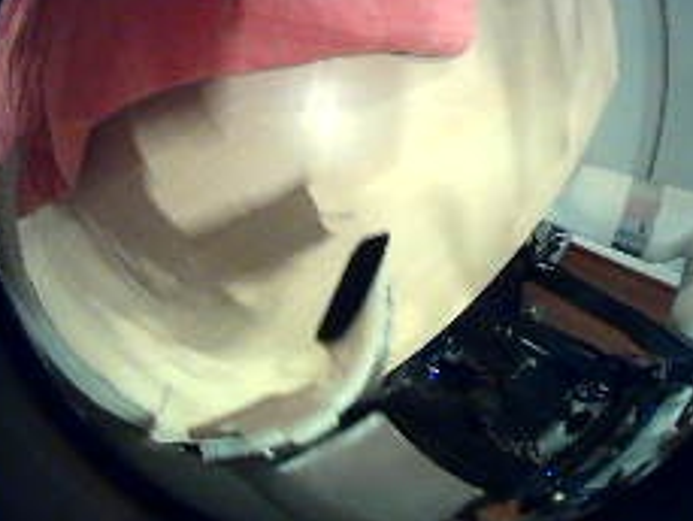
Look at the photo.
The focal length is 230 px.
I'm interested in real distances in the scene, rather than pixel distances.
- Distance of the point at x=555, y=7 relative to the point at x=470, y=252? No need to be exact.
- ~204 mm
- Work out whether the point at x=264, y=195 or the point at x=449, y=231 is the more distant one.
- the point at x=449, y=231
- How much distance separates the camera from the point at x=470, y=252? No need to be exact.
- ~147 mm
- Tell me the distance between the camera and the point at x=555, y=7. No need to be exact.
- ~46 mm
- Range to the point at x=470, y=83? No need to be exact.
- ~71 mm
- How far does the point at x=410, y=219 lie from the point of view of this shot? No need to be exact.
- ~105 mm
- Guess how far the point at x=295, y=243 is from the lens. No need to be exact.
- ~92 mm
